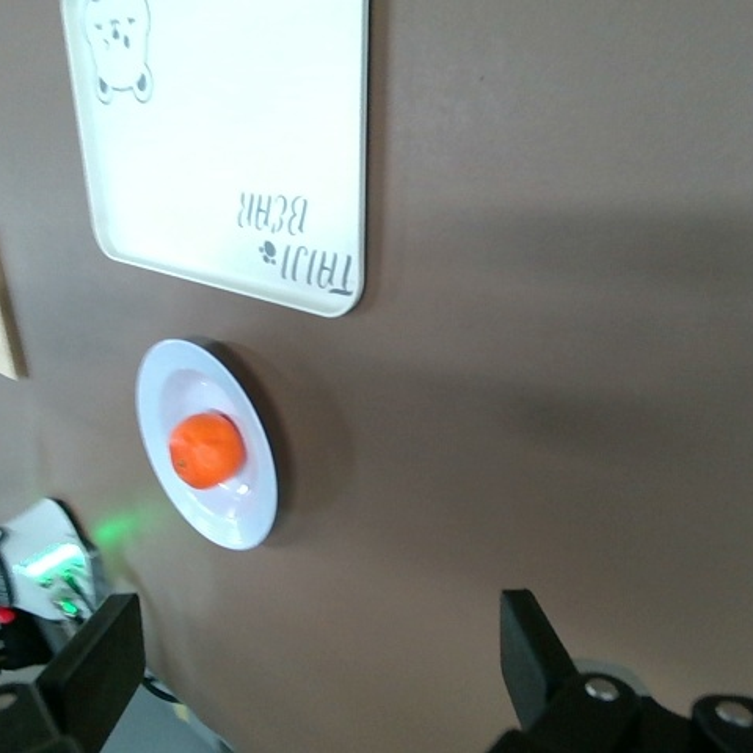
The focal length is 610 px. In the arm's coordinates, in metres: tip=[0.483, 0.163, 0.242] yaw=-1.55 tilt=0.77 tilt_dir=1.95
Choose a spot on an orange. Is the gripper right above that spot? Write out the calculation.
Orange: at (207, 446)
Going straight down, the gripper lands at: (633, 368)
Offset right in the picture ≈ -0.350 m
Offset up in the picture ≈ -0.143 m
Picture right, in the arm's axes = (cos(yaw), sin(yaw)) = (cos(-1.55), sin(-1.55)) = (0.021, -1.000)
Picture up, in the arm's axes = (-sin(yaw), cos(yaw)) = (1.000, 0.021)
Move = offset right · picture right + offset up · picture up = -0.350 · (0.021, -1.000) + (-0.143) · (1.000, 0.021) = (-0.150, 0.347) m
New position = tip + move = (0.483, 0.163) + (-0.150, 0.347) = (0.333, 0.510) m
Length of the move = √((-0.150)² + 0.347²) = 0.378 m
Lined up (within 0.02 m)? 0.378 ≥ 0.02, so no
